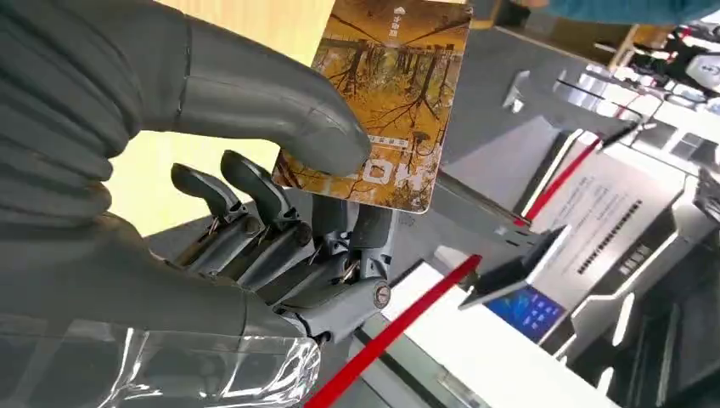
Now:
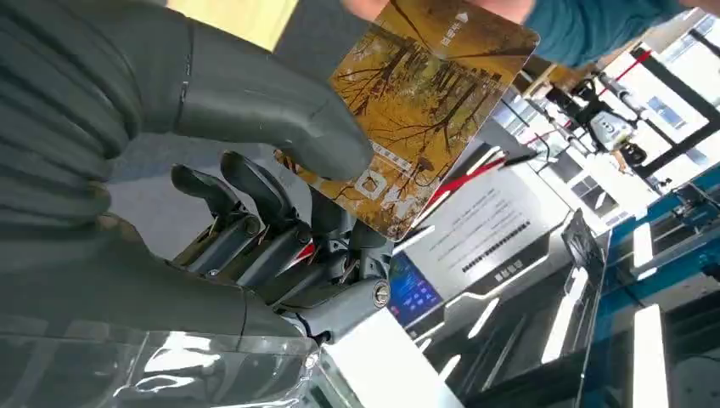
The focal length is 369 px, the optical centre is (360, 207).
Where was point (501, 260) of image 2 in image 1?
[621, 250]
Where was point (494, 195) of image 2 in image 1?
[588, 183]
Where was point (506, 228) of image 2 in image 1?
[615, 214]
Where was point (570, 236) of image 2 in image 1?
[706, 201]
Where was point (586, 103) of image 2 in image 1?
[673, 54]
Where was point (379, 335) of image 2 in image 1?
[517, 360]
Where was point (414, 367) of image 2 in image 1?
[568, 388]
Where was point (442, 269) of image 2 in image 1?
[555, 276]
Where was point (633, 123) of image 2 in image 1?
out of view
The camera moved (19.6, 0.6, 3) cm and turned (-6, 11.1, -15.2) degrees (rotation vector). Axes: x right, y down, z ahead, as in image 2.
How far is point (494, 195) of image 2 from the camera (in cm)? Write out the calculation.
Same point in image 1: (588, 183)
Lens distortion: small
With the camera's turn undone = (588, 183) rotated by (6, -11.1, 15.2) degrees = (503, 195)
Shift in x = 503 - 494 = 9 px, too small to triangulate
Depth ≈ 619.4 cm
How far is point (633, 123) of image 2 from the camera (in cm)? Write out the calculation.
Same point in image 1: out of view, so can't triangulate
Depth ≈ 330.4 cm
